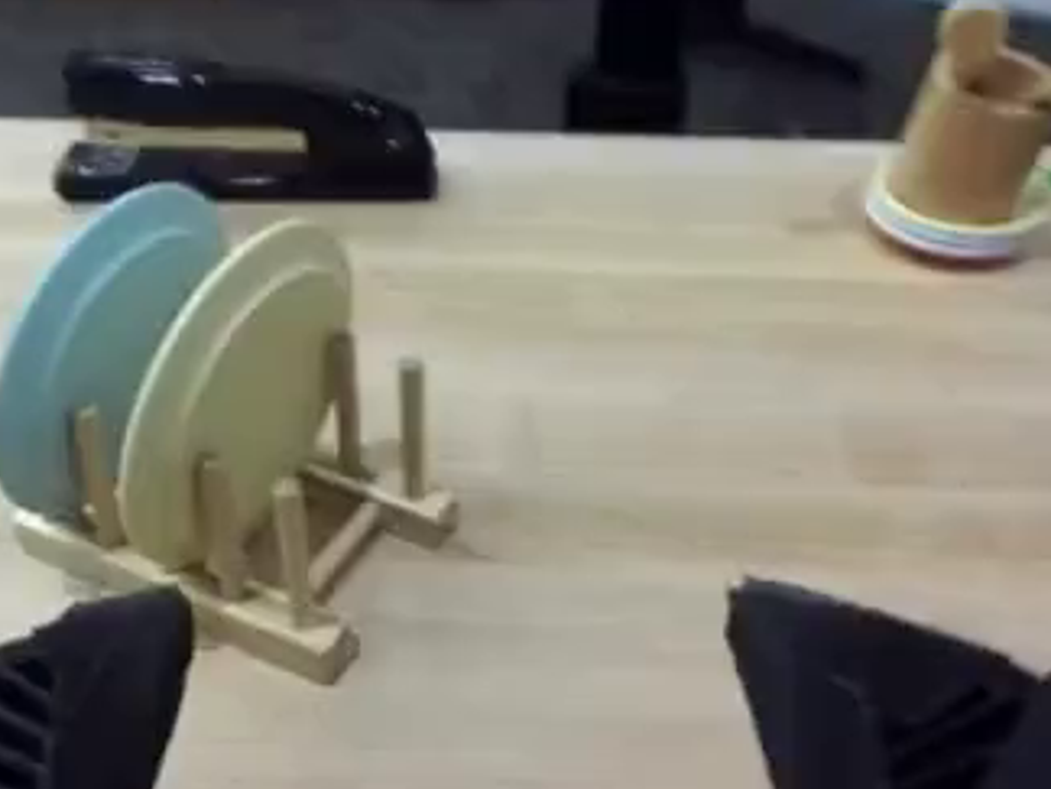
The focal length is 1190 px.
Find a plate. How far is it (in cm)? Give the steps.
Location: (124, 277)
Endpoints: (16, 504), (167, 187)
Size in the image = sqrt((167 - 16)^2 + (504 - 187)^2) = 351 px
Actual size ≈ 10.6 cm
Depth = focal length * actual size / size in the image = 1190 * 10.6 / 351 = 35.9 cm
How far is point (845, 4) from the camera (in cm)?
288.4
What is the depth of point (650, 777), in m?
0.347
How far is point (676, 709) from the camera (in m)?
0.364
